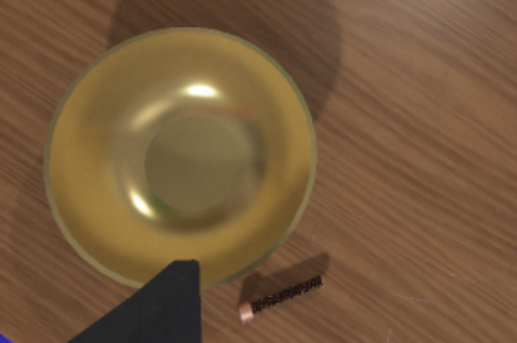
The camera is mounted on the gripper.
Aiming the tool tip at the bowl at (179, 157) without moving forward requires 0.106 metres left and 0.008 metres up.
The gap between the jaw tips and the surface at (103, 250) is about 0.224 metres.
The fingertips would draw level with the bolt after a forward move of 0.208 metres.
Along the gripper's pointing direction, the bowl lies ahead of the fingertips by 0.224 metres.
Relative to the gripper, the surface at (477, 218) is on the right.
For alignment with the bolt, the direction of travel is left.
